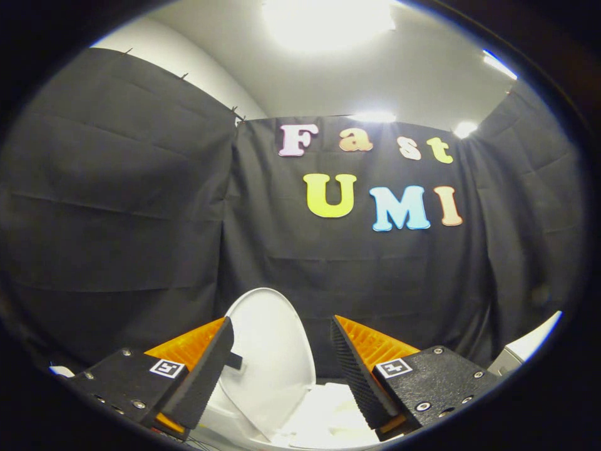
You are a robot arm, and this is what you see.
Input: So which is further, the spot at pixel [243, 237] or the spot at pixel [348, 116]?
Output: The spot at pixel [348, 116]
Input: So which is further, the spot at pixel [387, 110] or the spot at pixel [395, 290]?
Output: The spot at pixel [387, 110]
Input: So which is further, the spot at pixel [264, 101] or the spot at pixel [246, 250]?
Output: The spot at pixel [264, 101]
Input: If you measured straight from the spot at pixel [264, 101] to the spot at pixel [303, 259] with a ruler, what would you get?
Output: 294.6 cm
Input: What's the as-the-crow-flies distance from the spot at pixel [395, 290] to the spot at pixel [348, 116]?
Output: 160.7 cm
